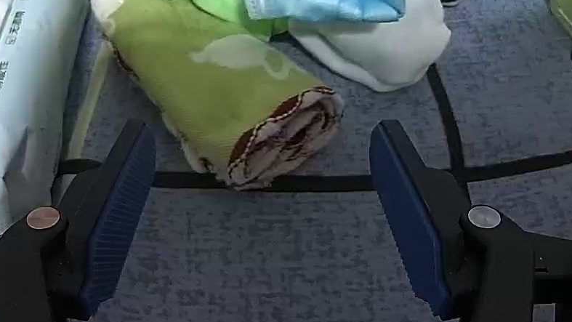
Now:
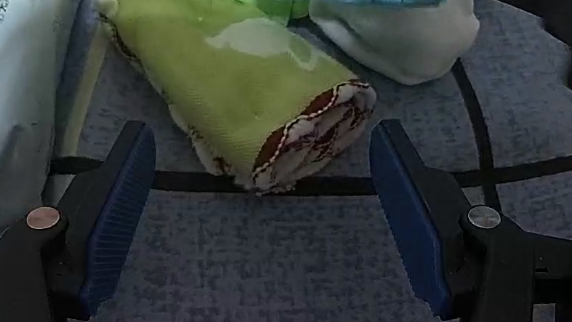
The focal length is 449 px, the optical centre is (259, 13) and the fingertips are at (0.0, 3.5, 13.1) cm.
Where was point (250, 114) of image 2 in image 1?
[228, 118]
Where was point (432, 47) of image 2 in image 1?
[402, 56]
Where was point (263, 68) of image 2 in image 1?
[239, 79]
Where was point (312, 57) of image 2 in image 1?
[284, 68]
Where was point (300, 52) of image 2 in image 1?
[274, 64]
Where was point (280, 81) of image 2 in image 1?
[255, 89]
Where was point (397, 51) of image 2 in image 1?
[371, 61]
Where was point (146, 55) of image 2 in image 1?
[141, 69]
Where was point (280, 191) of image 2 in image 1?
[259, 187]
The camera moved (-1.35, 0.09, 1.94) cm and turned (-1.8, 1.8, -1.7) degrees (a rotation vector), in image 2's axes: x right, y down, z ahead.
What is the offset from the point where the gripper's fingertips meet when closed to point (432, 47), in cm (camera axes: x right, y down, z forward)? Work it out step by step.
Match in image 1: (402, 56)
Lens distortion: too large to triangulate
Depth ≈ 16.7 cm
Right of the camera ≈ 6.8 cm
Down from the camera ≈ 1.4 cm
From the fingertips = (right, down, depth) − fingertips = (6.8, 1.4, 16.7) − (0.0, 3.5, 13.1) = (6.8, -2.1, 3.6) cm
Is that point where the fingertips would close? no
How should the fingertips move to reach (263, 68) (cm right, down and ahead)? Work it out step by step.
Match in image 1: (239, 79)
Lens distortion: small
Without the rotation = (239, 79) rotated by (1.8, -1.8, 1.7) degrees = (223, 64)
Parallax in x = 223 − 263 = -40 px
Pixels from centre = 223 − 259 = -36 px
Depth = (focal length × move right − pixels from centre × move ahead) / parallax = (449 × (-1.35) − (-36) × 1.94) / (-40) = (-606.15 − (-69.84)) / (-40) = -536.31 / (-40) = 13.4 cm
Right of the camera = (x − centre x) × depth / focal length = (263 − 259) × 13.4 / 449 = 0.1 cm
Down from the camera = (y − centre y) × depth / focal length = (68 − 13) × 13.4 / 449 = 1.6 cm
From the fingertips = (right, down, depth) − fingertips = (0.1, 1.6, 13.4) − (0.0, 3.5, 13.1) = (0.1, -1.9, 0.3) cm
Is that point where the fingertips would close? maybe
